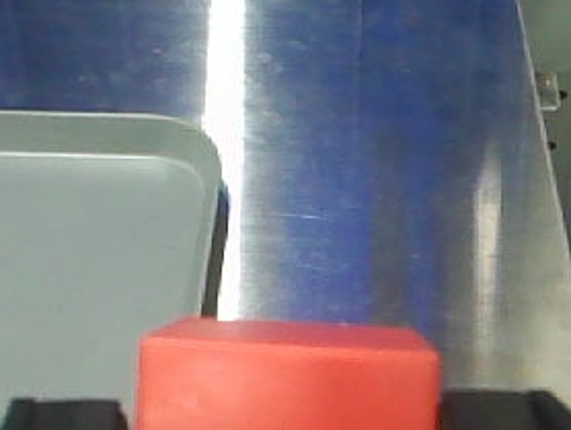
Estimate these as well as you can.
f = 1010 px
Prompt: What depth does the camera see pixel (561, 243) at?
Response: 40 centimetres

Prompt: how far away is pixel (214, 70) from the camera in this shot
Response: 49 centimetres

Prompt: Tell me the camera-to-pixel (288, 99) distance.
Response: 47 centimetres

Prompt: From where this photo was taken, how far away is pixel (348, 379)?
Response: 10 centimetres

